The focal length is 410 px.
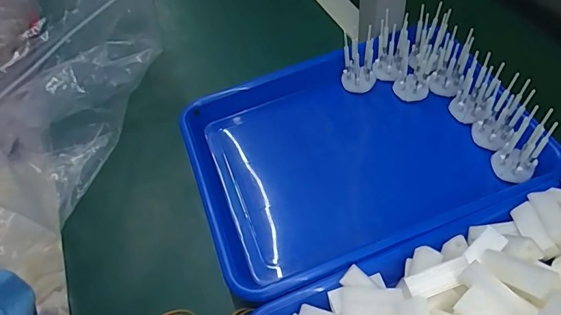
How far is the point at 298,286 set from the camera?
328mm

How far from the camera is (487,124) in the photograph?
40.7cm

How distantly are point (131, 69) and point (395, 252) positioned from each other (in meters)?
0.365

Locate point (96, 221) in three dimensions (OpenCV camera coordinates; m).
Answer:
(-0.178, 0.062, 0.410)

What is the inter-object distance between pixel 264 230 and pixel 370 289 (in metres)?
0.122

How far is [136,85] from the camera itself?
515 mm

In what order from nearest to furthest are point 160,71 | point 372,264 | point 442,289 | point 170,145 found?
point 442,289, point 372,264, point 170,145, point 160,71

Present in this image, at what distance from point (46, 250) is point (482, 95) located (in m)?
0.506

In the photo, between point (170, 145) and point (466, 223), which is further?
point (170, 145)

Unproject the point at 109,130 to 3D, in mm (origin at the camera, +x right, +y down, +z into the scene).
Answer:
(-197, -31, 491)

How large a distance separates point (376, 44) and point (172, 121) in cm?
25.2

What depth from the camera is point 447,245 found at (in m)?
0.310

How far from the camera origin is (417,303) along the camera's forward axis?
276mm

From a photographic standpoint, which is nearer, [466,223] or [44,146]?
[466,223]

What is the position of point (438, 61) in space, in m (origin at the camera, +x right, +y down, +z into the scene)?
(0.177, -0.107, 0.458)

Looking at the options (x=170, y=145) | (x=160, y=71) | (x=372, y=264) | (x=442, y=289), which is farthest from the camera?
(x=160, y=71)

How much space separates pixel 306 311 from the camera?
30.9 cm

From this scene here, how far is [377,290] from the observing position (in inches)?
11.60

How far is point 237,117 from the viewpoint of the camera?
486 millimetres

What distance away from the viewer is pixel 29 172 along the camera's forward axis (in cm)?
47.2

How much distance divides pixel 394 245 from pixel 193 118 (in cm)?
26.4

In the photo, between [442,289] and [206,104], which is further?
[206,104]

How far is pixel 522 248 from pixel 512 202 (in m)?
0.069
